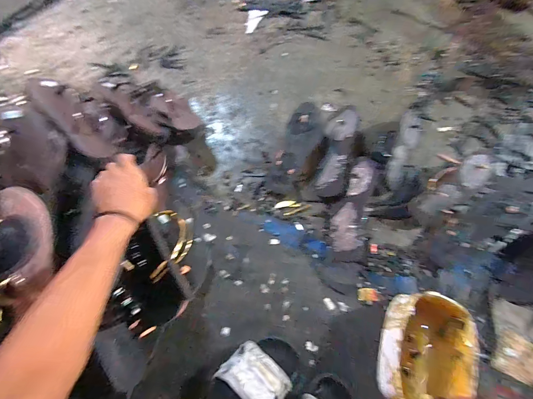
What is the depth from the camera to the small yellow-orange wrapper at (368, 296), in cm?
55.2
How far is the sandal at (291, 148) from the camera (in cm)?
65.5
